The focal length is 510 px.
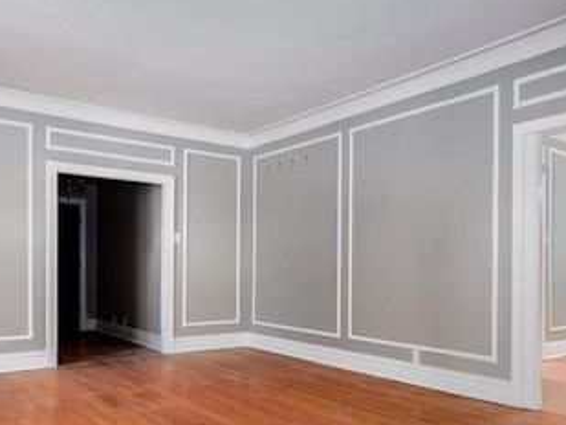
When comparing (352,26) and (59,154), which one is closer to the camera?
(352,26)

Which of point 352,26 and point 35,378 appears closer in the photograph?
point 352,26

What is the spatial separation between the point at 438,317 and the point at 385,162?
1562 mm

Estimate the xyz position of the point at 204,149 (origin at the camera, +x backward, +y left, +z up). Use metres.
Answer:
(-6.43, 0.96, 0.75)

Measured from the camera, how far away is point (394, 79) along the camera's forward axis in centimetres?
470

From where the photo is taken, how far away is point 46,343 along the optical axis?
510 centimetres

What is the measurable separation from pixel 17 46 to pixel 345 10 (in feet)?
8.17

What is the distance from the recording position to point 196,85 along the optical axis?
16.0ft

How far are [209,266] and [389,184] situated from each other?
2568mm

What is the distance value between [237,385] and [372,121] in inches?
111

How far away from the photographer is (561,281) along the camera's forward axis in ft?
19.8

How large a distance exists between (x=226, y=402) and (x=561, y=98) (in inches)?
130

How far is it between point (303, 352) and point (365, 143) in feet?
7.79

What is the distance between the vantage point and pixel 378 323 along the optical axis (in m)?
4.83

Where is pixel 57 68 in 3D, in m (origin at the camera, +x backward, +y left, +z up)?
(-4.51, 1.89, 1.19)

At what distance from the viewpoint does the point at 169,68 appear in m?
4.48

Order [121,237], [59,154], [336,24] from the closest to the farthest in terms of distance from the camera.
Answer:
[336,24] < [59,154] < [121,237]

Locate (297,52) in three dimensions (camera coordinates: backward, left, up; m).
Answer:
(-4.14, -0.12, 1.23)

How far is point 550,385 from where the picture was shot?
4.43m

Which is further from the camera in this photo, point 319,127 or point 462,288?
point 319,127

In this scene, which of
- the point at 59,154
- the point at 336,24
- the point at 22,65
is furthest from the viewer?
the point at 59,154

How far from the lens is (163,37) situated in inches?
153

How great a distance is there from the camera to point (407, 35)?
3.81 m
